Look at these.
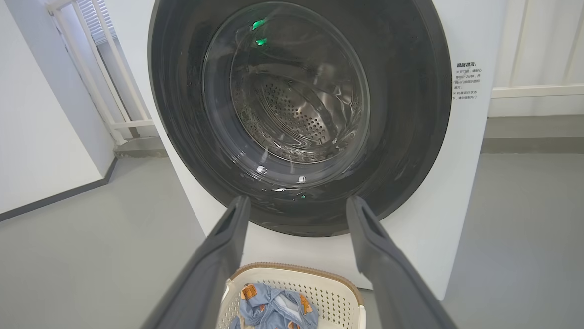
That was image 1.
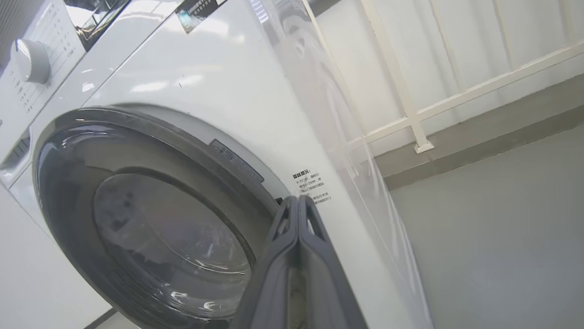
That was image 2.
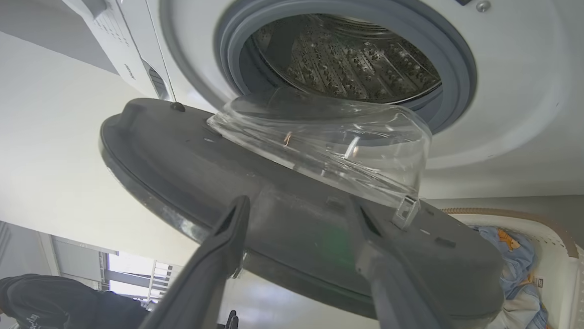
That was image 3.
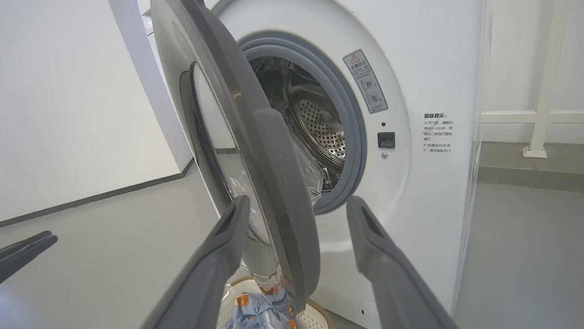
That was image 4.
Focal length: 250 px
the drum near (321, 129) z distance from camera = 72.3 centimeters
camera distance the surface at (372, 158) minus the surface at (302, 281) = 15.0 centimeters
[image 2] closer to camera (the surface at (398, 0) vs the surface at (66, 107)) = the surface at (66, 107)
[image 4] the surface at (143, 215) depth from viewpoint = 127.9 centimeters
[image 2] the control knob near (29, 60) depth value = 27.2 centimeters
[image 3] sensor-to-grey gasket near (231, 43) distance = 26.1 centimeters
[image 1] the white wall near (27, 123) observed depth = 111.4 centimeters
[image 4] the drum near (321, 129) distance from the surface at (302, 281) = 57.2 centimeters
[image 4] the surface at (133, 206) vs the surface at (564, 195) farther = the surface at (133, 206)
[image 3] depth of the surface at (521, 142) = 28.6 centimeters
